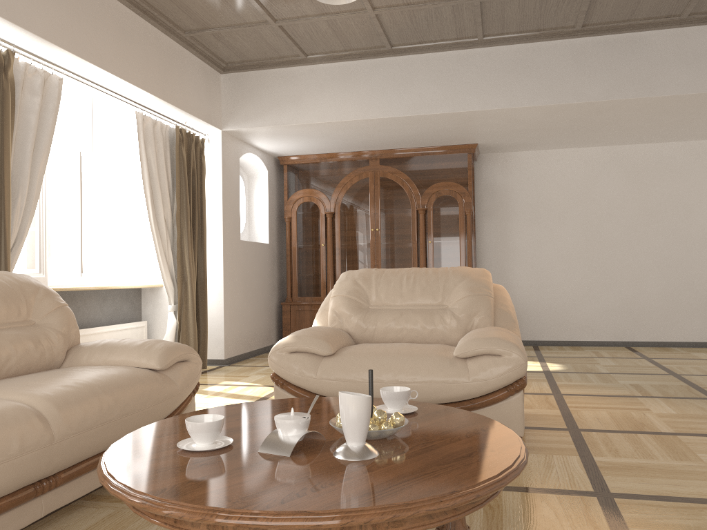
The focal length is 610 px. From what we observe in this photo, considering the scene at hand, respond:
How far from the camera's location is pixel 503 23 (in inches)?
197

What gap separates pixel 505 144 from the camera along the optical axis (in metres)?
6.87

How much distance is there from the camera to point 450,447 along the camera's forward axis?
1616mm

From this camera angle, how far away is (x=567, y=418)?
357 cm

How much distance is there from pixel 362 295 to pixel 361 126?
273cm

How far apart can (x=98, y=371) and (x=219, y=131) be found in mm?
3943

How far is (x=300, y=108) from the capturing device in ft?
19.1

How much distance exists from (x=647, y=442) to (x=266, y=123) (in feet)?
14.1

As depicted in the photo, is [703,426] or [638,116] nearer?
[703,426]

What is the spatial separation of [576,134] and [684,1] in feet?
6.13

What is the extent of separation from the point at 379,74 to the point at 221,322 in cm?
279

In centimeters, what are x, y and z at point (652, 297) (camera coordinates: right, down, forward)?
(337, 37, 690)

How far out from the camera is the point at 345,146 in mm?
6842

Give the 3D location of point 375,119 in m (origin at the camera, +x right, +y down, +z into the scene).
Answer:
(0.20, -1.35, 5.69)

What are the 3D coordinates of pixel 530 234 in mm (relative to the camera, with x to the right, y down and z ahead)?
(2089, -362, 7222)

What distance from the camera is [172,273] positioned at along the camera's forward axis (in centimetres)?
539

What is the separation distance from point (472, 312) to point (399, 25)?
2.75 metres

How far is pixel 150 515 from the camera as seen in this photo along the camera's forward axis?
4.48ft

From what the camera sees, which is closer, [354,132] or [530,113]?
[530,113]

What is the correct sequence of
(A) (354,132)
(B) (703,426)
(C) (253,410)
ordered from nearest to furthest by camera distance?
1. (C) (253,410)
2. (B) (703,426)
3. (A) (354,132)

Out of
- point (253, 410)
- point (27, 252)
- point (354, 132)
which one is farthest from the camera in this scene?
point (354, 132)

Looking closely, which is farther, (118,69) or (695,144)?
(695,144)

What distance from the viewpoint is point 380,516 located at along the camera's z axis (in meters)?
1.20
